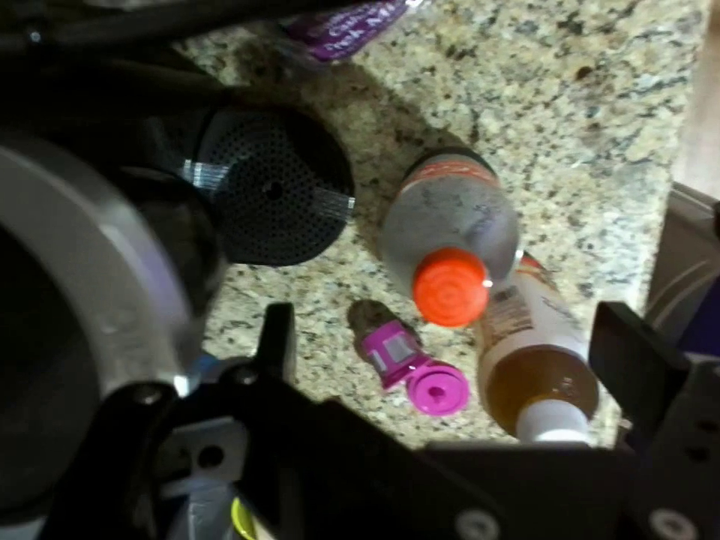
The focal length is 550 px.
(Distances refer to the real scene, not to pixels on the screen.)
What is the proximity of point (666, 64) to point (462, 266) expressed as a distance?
0.897ft

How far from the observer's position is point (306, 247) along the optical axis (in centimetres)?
42.9

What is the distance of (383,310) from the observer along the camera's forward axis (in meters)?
0.473

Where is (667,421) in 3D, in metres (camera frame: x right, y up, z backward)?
(0.053, -0.026, -0.097)

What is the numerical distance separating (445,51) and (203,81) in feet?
0.584

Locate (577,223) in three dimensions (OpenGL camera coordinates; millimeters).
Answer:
(165, 35, -425)

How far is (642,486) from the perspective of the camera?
0.262ft

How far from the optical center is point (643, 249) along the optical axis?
16.66 inches

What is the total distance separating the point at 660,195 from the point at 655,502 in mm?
389

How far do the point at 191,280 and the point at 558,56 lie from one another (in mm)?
310

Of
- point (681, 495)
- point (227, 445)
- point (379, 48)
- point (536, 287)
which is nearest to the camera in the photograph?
point (681, 495)

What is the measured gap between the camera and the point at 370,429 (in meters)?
0.091

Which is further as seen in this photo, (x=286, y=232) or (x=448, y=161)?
(x=286, y=232)

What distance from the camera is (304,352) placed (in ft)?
1.629

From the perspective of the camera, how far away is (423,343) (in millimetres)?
478

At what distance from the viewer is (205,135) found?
0.412 meters

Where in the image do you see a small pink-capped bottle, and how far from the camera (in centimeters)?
[397,355], 43.7 centimeters

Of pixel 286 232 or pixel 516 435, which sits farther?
pixel 286 232
